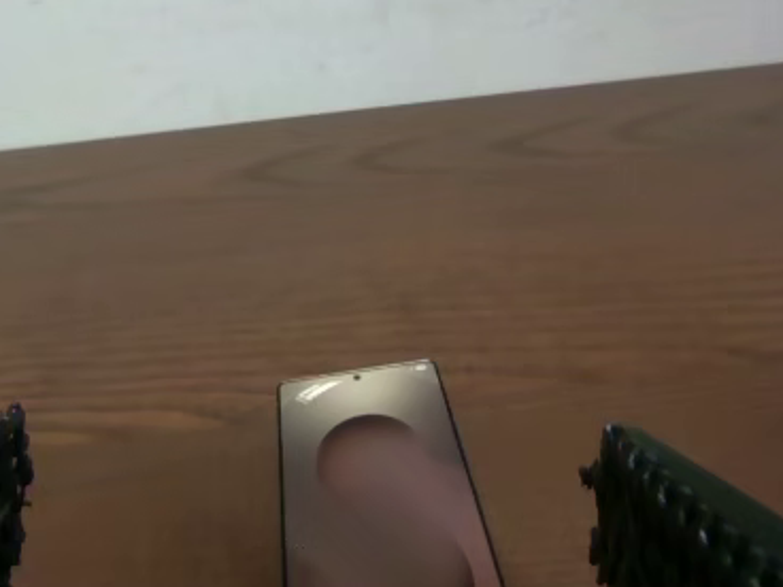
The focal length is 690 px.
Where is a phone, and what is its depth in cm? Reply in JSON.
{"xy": [384, 522], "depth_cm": 26.3}
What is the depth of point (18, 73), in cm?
58.5
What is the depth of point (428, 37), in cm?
59.4
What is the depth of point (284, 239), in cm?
45.3
